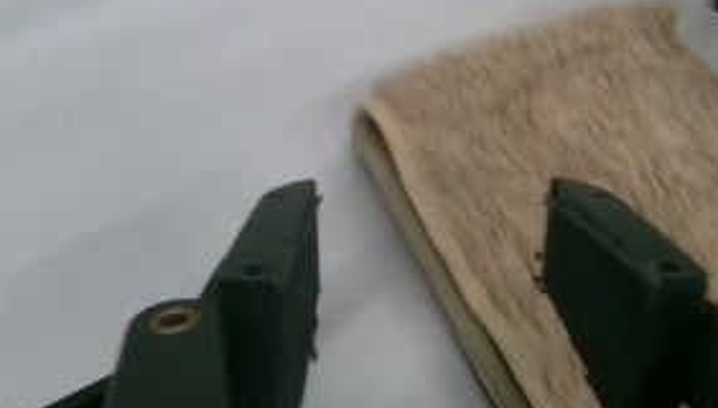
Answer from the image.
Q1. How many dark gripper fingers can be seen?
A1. Two

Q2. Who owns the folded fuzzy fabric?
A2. The photo doesn't show who owns the fabric, so I can't tell.

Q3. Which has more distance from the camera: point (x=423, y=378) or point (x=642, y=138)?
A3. Point (x=642, y=138), by depth.

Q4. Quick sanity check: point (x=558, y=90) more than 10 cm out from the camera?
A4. Yes.

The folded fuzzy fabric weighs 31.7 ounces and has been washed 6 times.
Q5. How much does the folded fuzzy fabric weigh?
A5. It weighs 31.7 ounces.

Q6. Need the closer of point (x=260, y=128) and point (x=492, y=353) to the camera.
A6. Should be point (x=492, y=353).

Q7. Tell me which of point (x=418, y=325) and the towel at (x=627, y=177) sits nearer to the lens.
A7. Point (x=418, y=325), by the look of it.

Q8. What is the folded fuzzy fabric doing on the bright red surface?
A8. The surface the fabric is lying on is whitish, not bright red.

